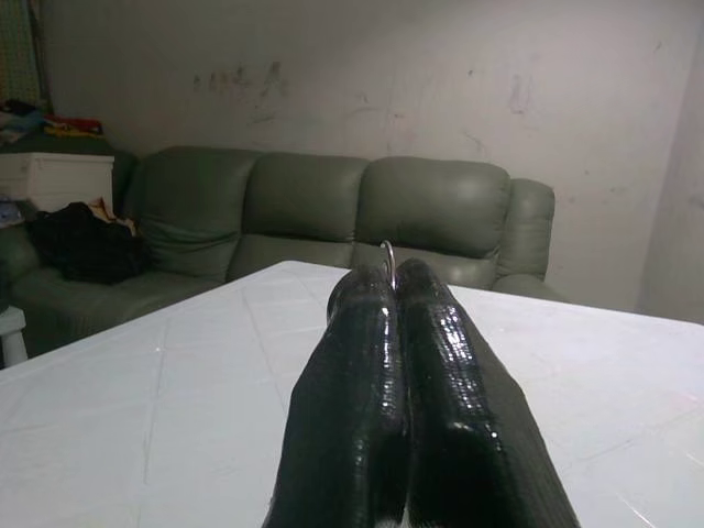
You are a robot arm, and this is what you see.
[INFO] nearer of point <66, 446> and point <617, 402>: point <66, 446>
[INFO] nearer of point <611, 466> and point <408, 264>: point <408, 264>
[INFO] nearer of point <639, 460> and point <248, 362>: point <639, 460>
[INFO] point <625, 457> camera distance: 375 mm
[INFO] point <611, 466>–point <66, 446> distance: 423 mm
